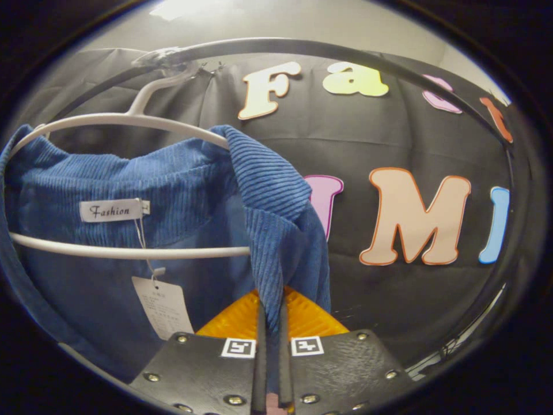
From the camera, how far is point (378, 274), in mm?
It's about 448 mm away.
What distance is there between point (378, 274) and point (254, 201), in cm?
Best guess: 51.1 cm.
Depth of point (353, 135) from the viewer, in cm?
48.4 cm from the camera.
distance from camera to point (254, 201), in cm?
Point (254, 201) sits about 11.6 cm away.
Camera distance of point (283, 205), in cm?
Approximately 12.0 cm.
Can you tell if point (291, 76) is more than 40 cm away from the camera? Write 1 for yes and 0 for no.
1
